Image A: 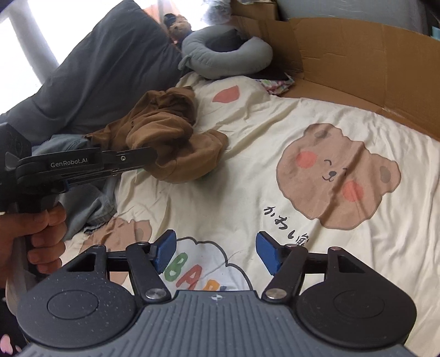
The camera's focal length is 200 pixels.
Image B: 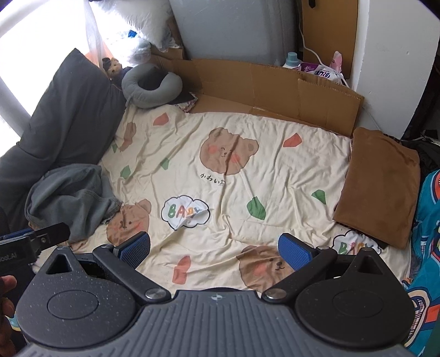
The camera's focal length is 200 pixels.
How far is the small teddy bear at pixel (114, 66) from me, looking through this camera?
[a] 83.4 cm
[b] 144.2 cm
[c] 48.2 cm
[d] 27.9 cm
[a]
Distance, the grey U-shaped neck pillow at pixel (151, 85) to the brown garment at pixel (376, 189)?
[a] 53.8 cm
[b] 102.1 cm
[b]
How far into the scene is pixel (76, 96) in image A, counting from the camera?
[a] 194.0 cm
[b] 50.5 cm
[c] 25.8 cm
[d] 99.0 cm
[b]
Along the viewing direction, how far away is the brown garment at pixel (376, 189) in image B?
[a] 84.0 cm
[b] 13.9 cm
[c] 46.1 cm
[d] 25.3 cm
[c]
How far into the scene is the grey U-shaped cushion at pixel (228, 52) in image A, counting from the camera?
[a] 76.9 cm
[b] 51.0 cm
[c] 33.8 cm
[b]
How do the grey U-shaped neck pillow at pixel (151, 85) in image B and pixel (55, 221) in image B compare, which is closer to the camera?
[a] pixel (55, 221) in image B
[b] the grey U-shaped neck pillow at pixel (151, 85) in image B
[a]
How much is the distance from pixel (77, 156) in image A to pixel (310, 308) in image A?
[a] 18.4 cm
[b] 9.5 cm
[a]
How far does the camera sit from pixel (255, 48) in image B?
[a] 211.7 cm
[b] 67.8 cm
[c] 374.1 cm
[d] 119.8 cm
[b]
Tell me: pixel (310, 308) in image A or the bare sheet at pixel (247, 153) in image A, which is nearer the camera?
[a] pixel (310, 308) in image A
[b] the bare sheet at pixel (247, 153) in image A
[a]
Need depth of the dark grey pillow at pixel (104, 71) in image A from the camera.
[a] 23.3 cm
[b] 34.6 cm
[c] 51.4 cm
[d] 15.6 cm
[c]
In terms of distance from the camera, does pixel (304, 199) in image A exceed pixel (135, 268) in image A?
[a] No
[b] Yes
[b]
